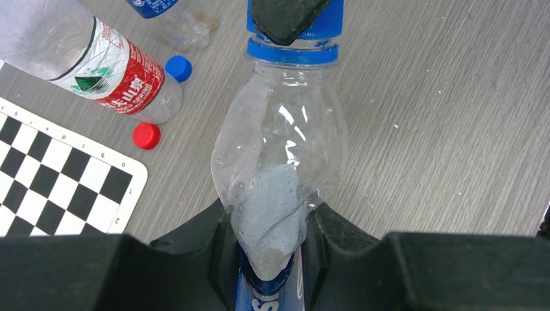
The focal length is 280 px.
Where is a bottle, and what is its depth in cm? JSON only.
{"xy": [59, 45], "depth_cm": 19.5}
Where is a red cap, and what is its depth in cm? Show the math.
Pixel: (146, 136)
Endpoints: (133, 133), (159, 138)
Apparent span = sqrt((159 - 133)^2 + (138 - 133)^2) = 26 px
Real span: about 3.2 cm
Depth = focal length * real span / apparent span = 280 * 3.2 / 26 = 34.5 cm
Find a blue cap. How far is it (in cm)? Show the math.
Pixel: (178, 67)
Endpoints: (169, 59), (189, 76)
Apparent span = sqrt((189 - 169)^2 + (76 - 59)^2) = 26 px
Real span: about 3.2 cm
Depth = focal length * real span / apparent span = 280 * 3.2 / 26 = 34.5 cm
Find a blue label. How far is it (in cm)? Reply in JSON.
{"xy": [148, 12], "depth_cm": 27.4}
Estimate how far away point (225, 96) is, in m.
0.32
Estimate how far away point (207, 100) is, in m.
0.32
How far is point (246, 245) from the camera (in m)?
0.10
